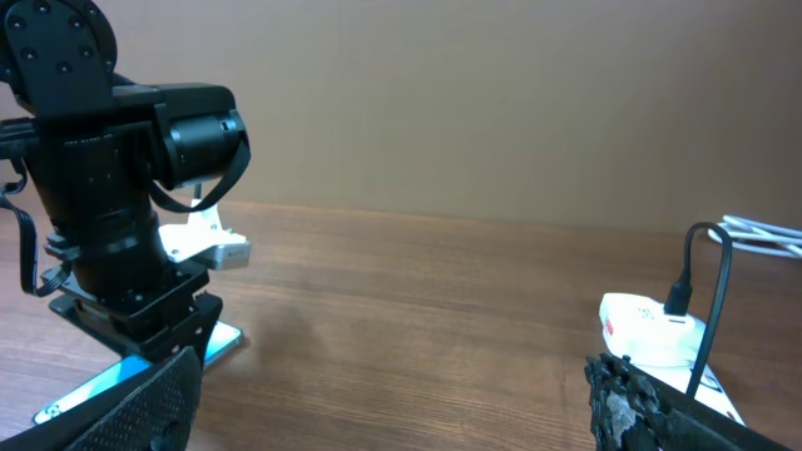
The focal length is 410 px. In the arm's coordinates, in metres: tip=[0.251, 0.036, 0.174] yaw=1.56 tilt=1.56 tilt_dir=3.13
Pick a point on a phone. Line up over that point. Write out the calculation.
Phone: at (227, 336)
Going straight down, the gripper lands: below the image
Offset right in the image ≈ -0.155 m
Offset up in the image ≈ 0.220 m
Image right, in the arm's axes = (cos(yaw), sin(yaw)) = (cos(1.56), sin(1.56)) = (0.011, 1.000)
Image up, in the arm's axes = (-sin(yaw), cos(yaw)) = (-1.000, 0.011)
Move = offset right × image right + offset up × image up = -0.155 × (0.011, 1.000) + 0.220 × (-1.000, 0.011) = (-0.222, -0.153) m
Goal = tip + move = (0.251, 0.036) + (-0.222, -0.153) = (0.029, -0.117) m
Distance to move = √((-0.222)² + (-0.153)²) = 0.270 m
Lined up to begin with (within 0.02 m)? 0.270 ≥ 0.02, so no
